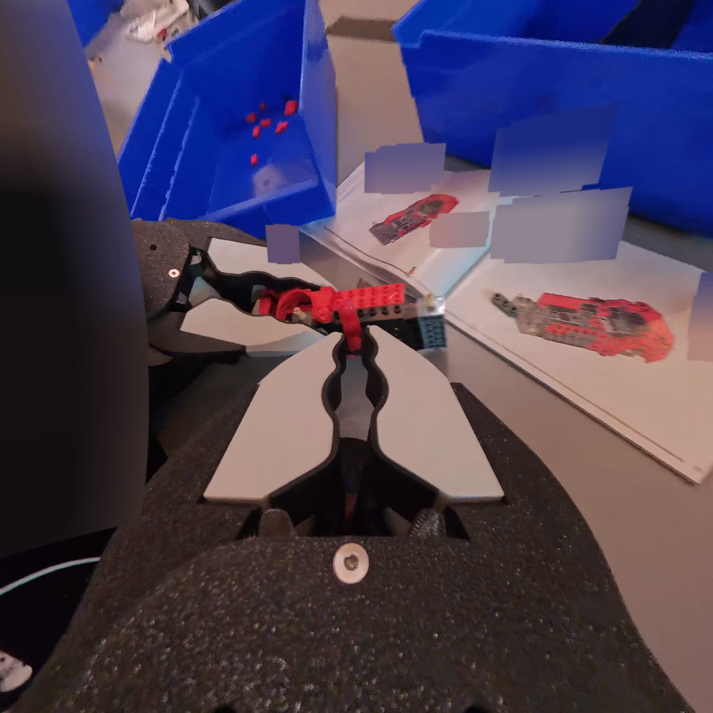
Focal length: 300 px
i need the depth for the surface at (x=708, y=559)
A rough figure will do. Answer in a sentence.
It's 15 cm away.
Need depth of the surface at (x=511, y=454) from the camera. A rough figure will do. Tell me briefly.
7 cm or so.
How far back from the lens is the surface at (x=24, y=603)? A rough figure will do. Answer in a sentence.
The depth is 17 cm.
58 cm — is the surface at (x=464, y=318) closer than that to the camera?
Yes
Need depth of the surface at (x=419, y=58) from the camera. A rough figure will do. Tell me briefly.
25 cm or so.
